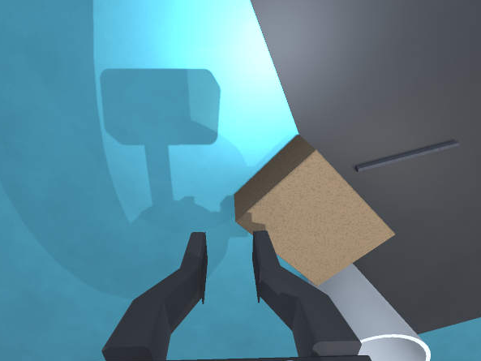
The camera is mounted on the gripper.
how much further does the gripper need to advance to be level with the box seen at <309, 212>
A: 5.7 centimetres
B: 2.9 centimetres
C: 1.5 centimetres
B
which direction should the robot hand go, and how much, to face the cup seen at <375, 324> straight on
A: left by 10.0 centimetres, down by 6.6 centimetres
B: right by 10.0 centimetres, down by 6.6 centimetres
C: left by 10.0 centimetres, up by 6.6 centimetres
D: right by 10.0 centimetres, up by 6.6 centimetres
B
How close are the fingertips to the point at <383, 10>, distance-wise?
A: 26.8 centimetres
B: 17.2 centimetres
B
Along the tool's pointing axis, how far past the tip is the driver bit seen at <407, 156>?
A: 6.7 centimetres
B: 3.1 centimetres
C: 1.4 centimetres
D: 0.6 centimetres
A
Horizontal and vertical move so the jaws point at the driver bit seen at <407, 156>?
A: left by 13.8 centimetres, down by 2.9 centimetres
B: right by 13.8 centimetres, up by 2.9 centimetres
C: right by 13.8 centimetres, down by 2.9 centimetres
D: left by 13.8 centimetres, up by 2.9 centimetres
B
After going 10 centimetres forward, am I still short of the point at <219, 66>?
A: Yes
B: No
B
